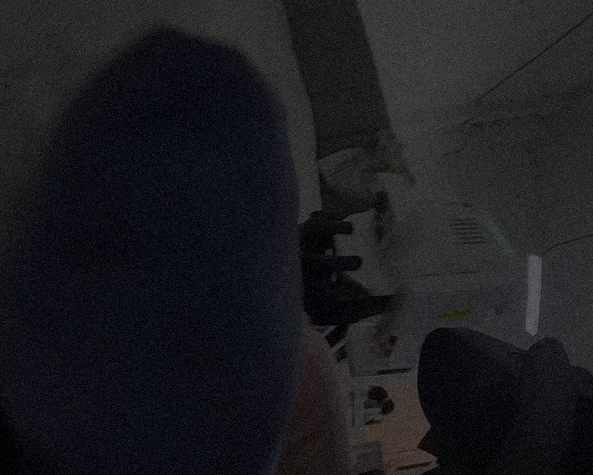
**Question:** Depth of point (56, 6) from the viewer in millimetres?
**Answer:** 60 millimeters

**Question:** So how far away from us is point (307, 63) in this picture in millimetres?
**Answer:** 938 millimeters

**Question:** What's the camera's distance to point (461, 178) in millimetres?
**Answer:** 3117 millimeters

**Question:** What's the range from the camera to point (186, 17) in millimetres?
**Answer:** 166 millimeters

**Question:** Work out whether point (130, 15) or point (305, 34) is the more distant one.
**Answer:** point (305, 34)

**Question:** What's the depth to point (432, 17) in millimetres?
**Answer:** 1619 millimeters

